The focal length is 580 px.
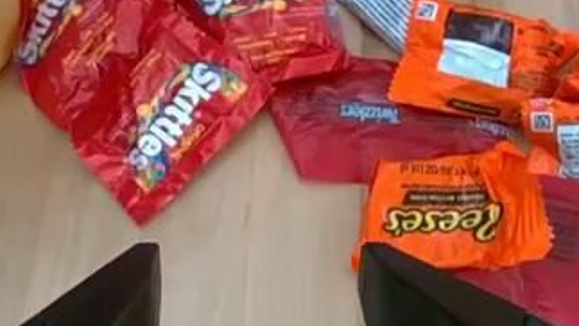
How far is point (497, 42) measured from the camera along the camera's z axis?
25.7 centimetres

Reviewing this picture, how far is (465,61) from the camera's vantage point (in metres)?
0.253

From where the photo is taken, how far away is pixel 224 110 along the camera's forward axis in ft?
0.843

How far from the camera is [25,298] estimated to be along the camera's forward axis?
237 mm

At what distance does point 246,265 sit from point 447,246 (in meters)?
0.080

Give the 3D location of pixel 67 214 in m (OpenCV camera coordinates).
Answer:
(-0.100, 0.023, 0.251)

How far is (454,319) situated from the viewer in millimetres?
76

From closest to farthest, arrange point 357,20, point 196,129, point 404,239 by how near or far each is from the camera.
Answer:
point 404,239 → point 196,129 → point 357,20

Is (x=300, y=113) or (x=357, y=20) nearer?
(x=300, y=113)

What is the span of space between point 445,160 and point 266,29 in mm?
96

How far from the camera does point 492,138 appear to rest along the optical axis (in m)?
0.258

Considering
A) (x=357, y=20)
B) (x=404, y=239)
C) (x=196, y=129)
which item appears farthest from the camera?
(x=357, y=20)

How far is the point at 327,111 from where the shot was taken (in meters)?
0.263

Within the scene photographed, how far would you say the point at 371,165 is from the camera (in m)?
0.257

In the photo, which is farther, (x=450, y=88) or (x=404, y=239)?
(x=450, y=88)

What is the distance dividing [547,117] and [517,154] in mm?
30

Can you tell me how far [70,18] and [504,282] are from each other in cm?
22.2

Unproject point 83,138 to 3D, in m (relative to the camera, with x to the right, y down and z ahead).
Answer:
(-0.095, -0.011, 0.258)

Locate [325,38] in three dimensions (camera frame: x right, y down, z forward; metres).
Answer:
(0.015, -0.057, 0.270)

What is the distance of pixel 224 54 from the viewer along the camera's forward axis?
0.859 ft

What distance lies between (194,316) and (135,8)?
0.146m

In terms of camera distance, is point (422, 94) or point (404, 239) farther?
point (422, 94)
